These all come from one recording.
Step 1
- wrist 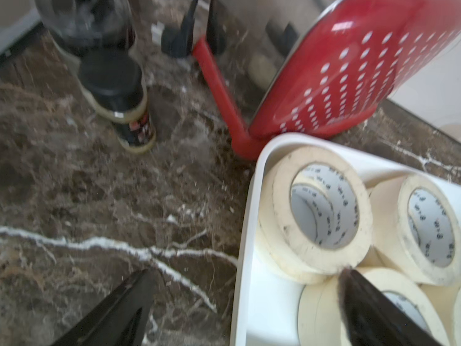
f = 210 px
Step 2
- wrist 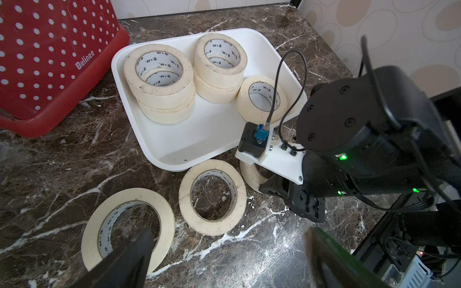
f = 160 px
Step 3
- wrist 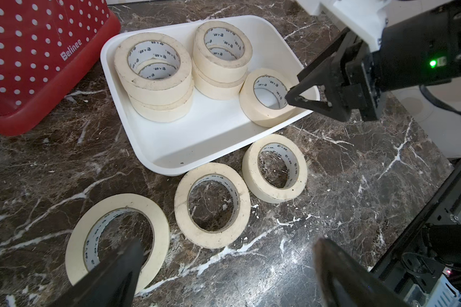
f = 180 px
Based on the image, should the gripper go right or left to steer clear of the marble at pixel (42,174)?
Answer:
right
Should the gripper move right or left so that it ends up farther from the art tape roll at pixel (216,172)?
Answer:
right
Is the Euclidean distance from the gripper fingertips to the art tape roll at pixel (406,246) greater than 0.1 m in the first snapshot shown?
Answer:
yes
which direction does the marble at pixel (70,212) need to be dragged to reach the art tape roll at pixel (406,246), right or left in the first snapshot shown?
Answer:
right
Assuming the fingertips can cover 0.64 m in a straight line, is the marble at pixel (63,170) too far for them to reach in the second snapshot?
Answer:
no
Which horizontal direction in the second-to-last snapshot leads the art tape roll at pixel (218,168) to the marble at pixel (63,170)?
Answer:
left
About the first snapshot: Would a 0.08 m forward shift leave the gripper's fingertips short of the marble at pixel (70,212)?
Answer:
yes
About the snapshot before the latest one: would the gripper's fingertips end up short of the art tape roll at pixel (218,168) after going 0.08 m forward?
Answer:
yes
